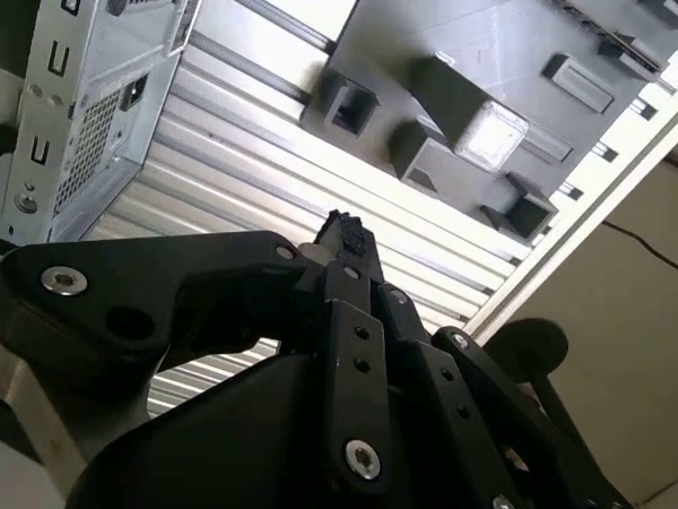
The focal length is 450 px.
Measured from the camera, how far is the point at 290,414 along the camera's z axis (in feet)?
0.24

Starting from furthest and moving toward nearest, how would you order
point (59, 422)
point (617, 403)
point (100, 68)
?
point (617, 403), point (100, 68), point (59, 422)

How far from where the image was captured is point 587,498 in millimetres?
79

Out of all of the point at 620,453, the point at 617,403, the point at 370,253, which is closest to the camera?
the point at 370,253

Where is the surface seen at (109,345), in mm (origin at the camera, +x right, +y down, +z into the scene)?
(-33, 13, 63)

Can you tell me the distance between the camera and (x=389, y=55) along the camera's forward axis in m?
0.32

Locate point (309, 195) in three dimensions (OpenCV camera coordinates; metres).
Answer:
(-0.025, -0.050, 0.375)

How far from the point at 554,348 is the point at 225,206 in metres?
1.58

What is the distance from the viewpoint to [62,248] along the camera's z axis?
0.245 feet

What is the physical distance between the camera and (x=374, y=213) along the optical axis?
38.9 centimetres

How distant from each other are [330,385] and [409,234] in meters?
0.34

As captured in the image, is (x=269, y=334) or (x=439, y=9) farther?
(x=439, y=9)

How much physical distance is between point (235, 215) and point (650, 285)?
1646 mm

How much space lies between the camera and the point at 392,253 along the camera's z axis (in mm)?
413

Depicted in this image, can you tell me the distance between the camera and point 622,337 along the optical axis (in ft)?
5.47

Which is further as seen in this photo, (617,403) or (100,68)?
(617,403)

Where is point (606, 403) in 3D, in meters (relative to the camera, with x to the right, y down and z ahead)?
(1.125, 0.626, 1.878)

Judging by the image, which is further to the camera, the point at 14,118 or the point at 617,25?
the point at 617,25

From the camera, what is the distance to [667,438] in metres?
2.06

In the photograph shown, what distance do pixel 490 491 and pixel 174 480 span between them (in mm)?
45

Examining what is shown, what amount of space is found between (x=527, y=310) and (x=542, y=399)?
1.001ft

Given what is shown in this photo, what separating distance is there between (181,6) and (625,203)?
1.46 meters

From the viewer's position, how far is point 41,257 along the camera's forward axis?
0.232 feet
